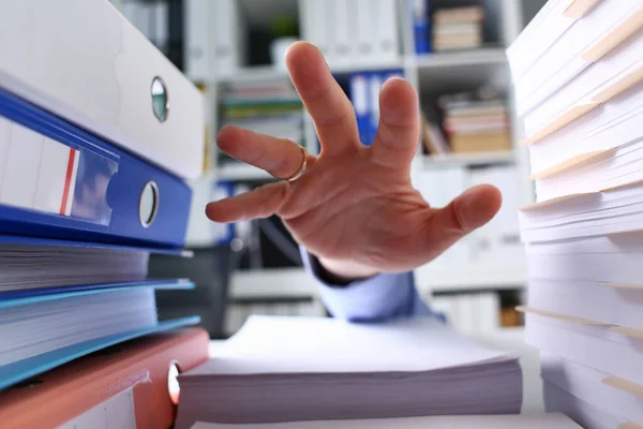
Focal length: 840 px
The book on shelf at (433, 132) to pixel (468, 152), how far?
approx 0.16 m

distance camera the book on shelf at (433, 132)
I'd say 3.16 m.

For my depth test, please say which of pixel (33, 257) and pixel (468, 152) is the farther object.
Pixel (468, 152) is the farther one.

which one closer to camera, pixel (265, 88) or pixel (331, 132)?
Pixel (331, 132) is closer.

Pixel (33, 257) from pixel (265, 88), distance?
Roughly 2.18 m in a straight line.

